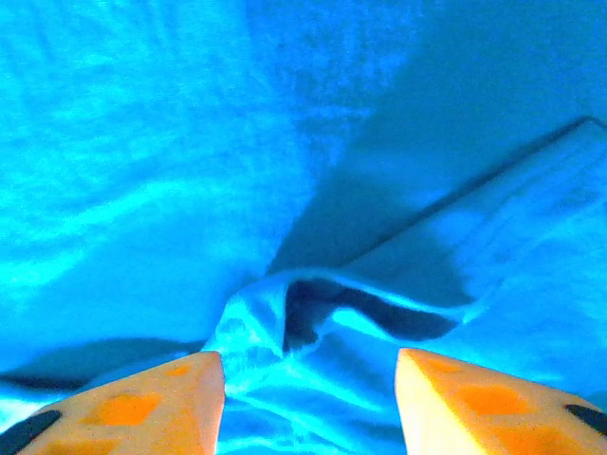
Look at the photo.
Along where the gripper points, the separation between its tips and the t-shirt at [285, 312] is 1.6 in.
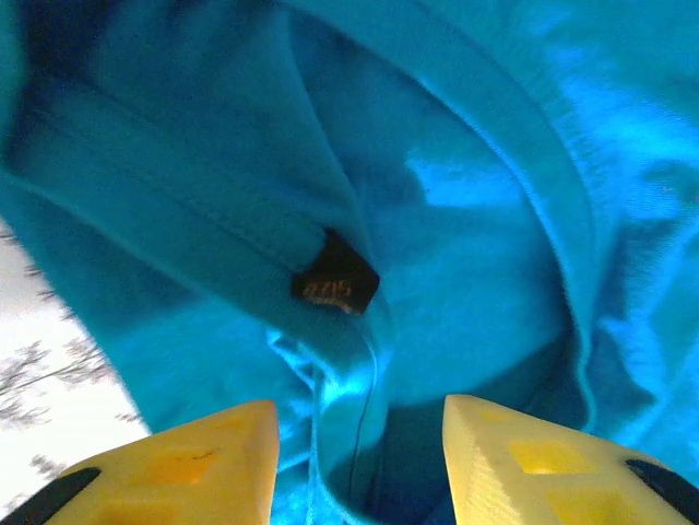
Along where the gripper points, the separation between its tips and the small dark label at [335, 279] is 0.6 in.
